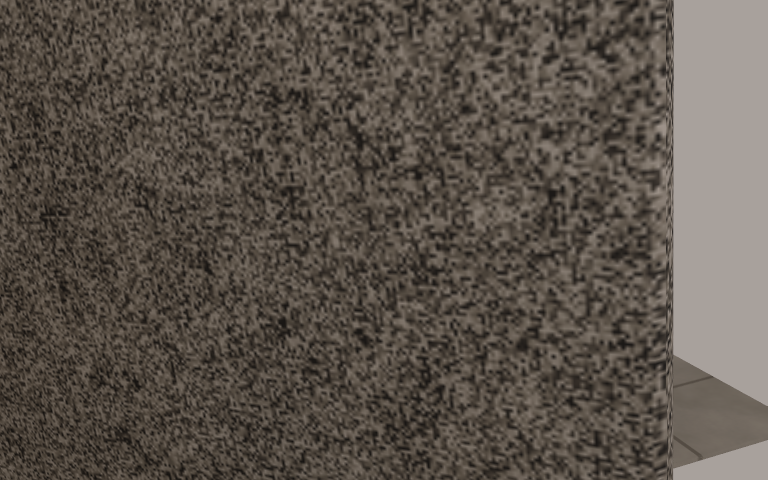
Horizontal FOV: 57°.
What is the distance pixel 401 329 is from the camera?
91.9 cm

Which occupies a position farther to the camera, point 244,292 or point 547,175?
point 244,292

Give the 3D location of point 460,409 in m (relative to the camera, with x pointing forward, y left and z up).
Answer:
(0.915, -0.100, -0.221)

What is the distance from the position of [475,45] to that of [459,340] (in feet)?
1.18

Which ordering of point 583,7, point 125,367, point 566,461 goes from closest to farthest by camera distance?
point 583,7
point 566,461
point 125,367

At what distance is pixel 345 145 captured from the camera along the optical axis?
2.880 ft

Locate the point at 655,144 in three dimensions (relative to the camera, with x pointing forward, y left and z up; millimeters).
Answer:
(729, -282, 99)

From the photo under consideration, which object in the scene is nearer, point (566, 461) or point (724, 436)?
point (566, 461)

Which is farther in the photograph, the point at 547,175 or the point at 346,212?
the point at 346,212

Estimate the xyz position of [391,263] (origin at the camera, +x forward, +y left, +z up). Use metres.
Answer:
(0.897, -0.010, -0.030)

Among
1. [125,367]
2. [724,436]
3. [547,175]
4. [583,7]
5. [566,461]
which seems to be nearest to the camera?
[583,7]

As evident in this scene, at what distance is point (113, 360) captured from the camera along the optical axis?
1180mm

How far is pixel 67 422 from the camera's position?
1.28 m

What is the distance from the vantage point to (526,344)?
84.9 cm

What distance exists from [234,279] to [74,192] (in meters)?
0.32

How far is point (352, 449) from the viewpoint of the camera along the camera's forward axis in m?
1.01

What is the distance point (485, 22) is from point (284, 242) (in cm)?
39.7

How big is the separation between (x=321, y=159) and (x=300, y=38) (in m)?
0.15

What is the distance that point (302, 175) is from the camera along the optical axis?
0.92 metres

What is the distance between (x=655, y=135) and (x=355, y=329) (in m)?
0.45

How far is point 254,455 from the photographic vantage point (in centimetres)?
110.1

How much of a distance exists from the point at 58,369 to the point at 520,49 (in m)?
0.98

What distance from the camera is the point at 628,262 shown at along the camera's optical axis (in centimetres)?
77.0
